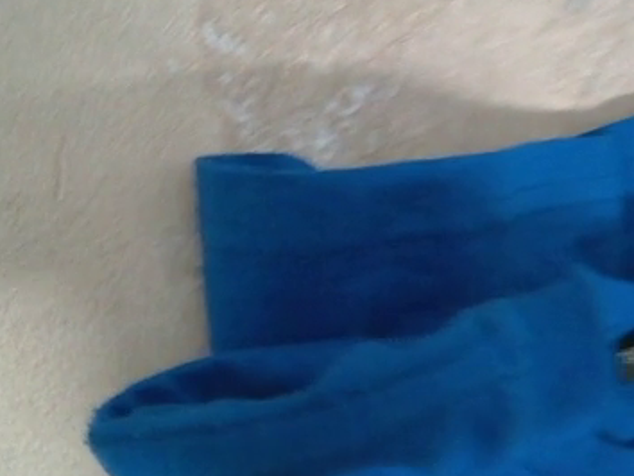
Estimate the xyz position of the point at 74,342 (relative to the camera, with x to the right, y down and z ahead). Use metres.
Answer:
(-0.052, 0.023, 0.153)

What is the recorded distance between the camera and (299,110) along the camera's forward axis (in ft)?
0.559

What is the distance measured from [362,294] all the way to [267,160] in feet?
0.123

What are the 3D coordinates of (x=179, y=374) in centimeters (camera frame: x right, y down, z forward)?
(-2.7, 2.7, 13.8)

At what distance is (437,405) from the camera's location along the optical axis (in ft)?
0.474

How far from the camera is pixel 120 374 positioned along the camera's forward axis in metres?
0.156

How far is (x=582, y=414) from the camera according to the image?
0.162 meters

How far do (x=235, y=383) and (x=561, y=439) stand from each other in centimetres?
8.2

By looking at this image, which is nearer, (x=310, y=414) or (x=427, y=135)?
(x=310, y=414)

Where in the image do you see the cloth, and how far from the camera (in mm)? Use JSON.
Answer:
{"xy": [437, 459], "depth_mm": 143}

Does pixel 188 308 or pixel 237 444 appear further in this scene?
pixel 188 308

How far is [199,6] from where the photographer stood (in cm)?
16.3

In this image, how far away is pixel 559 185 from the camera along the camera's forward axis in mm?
181

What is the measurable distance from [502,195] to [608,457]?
0.074 meters

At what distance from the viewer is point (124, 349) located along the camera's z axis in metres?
0.156

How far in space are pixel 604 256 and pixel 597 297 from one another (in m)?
0.021

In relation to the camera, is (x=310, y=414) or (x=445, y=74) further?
(x=445, y=74)

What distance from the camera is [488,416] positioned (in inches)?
5.89
